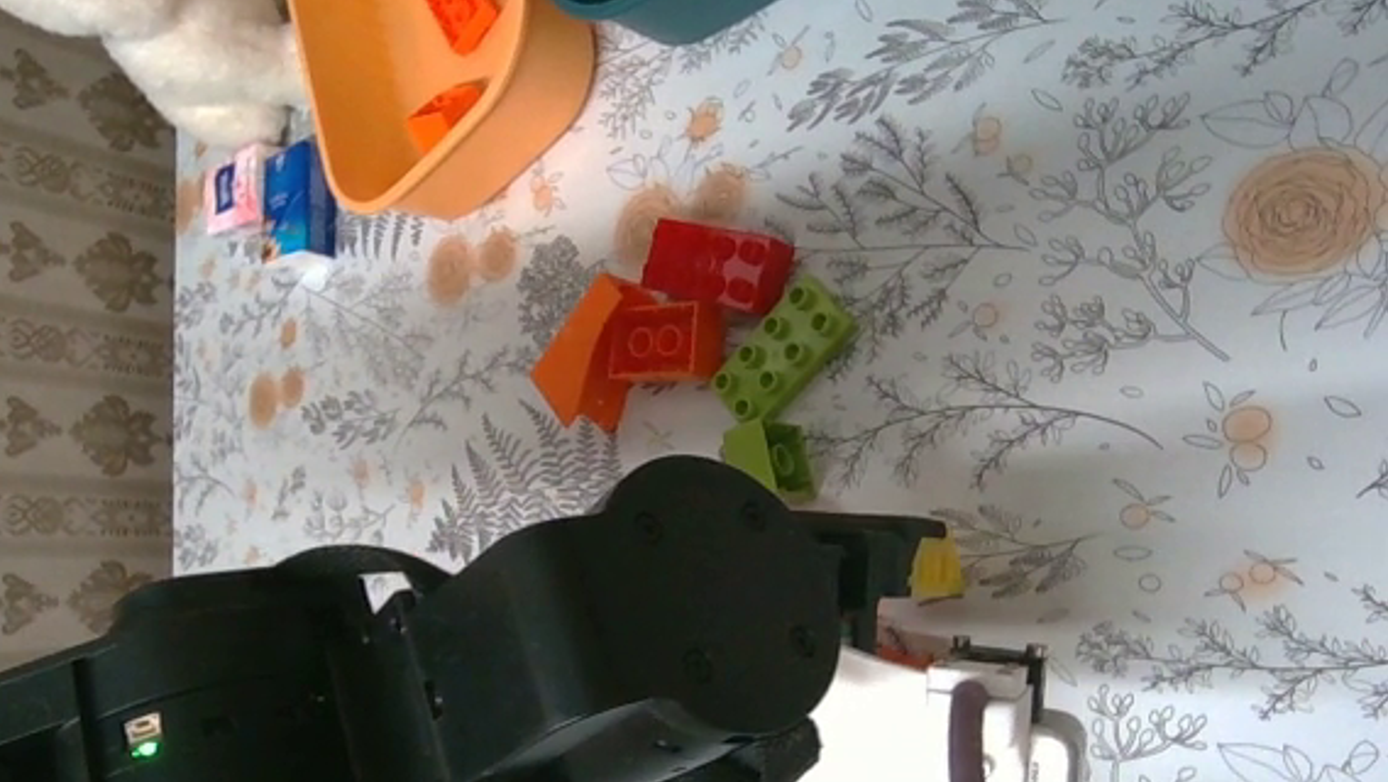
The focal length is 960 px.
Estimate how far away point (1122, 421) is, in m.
0.319
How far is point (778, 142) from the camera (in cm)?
40.9
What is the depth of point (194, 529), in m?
0.754
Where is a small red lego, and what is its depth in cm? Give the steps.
Location: (736, 270)
Endpoints: (709, 300), (726, 231)
Size in pixels = √((726 - 709)² + (300 - 231)²) = 71 px
True size ≈ 2.9 cm
Depth = focal length × true size / size in pixels = 960 × 2.9 / 71 = 39.2 cm
